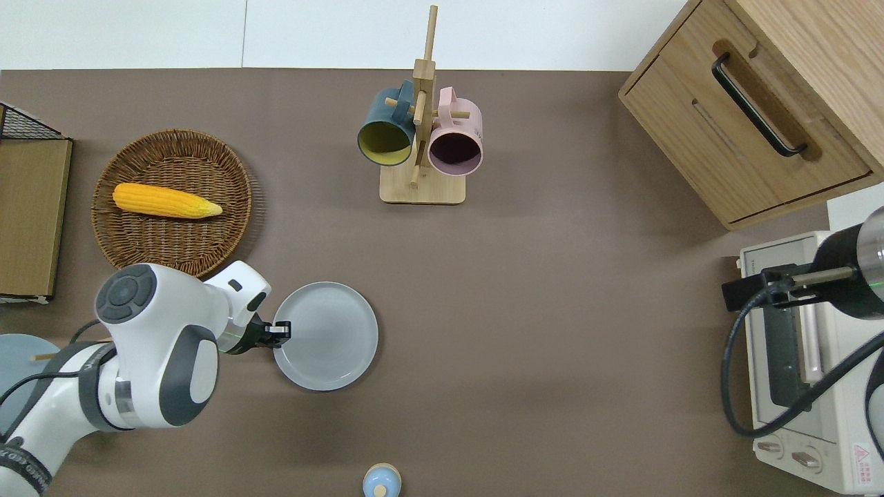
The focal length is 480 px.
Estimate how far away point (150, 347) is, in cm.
49.9
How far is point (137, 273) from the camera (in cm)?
51.1
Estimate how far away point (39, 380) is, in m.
0.51
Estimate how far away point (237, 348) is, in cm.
67.9
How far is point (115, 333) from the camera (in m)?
0.49
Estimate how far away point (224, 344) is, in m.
0.63
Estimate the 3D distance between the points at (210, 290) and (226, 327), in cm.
5.2
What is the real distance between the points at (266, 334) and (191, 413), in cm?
20.5
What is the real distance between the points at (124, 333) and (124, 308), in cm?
2.5
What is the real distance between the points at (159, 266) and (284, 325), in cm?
24.9
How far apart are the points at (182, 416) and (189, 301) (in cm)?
12.4
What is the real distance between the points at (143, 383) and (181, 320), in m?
0.07
